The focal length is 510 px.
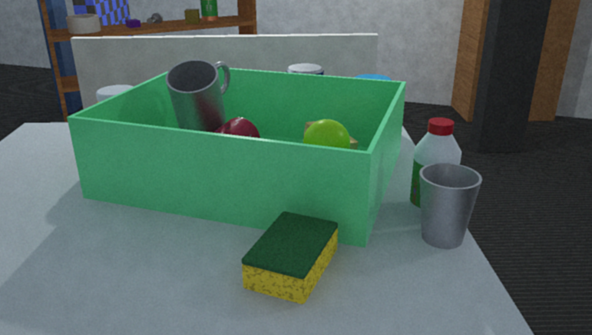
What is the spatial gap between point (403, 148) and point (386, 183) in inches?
6.36

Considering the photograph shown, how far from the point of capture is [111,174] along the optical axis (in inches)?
26.55

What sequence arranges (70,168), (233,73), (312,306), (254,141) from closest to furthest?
(312,306) → (254,141) → (70,168) → (233,73)

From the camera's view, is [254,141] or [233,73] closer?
[254,141]

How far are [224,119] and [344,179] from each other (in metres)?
0.313

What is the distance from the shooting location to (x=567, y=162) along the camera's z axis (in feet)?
7.585

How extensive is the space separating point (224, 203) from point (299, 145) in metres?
0.135

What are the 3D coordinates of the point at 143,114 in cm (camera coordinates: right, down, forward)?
(-24.5, -8.4, 81.0)

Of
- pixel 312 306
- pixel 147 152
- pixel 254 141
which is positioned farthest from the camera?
pixel 147 152

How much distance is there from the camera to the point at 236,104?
909mm

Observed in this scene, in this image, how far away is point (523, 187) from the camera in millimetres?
2089

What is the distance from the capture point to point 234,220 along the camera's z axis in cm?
64.0

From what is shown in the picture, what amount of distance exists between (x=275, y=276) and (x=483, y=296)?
212 millimetres

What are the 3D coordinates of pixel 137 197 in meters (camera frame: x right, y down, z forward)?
(-0.213, 0.040, 0.677)

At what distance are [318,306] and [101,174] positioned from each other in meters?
0.358

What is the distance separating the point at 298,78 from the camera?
2.793 ft

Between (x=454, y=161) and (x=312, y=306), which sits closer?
(x=312, y=306)

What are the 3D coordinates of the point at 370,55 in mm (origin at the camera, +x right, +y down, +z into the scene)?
(188, -282, 1275)

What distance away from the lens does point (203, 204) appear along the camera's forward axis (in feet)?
2.121

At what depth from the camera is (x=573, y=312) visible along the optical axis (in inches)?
55.64

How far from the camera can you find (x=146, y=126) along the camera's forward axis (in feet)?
2.052

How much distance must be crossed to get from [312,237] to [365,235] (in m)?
0.076
